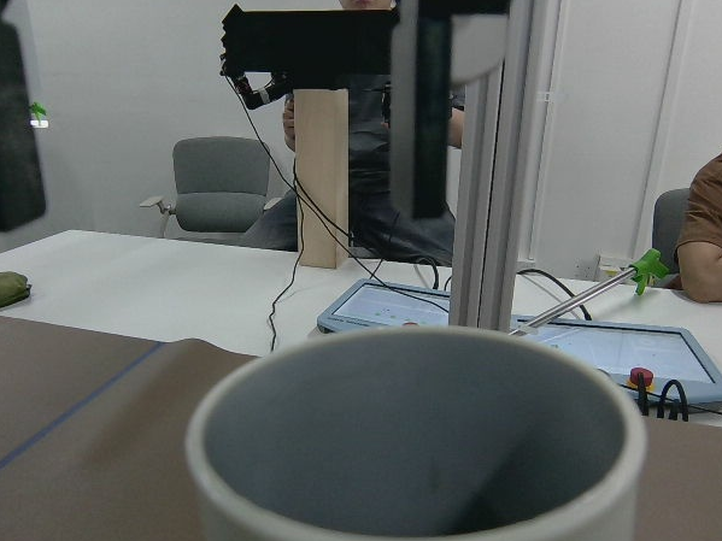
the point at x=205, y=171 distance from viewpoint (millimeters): 2537
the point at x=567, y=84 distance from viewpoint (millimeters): 2202
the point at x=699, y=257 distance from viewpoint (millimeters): 1129
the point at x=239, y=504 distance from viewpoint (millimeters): 85
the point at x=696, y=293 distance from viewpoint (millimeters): 1121
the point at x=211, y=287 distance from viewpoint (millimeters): 1169
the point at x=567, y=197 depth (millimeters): 2348
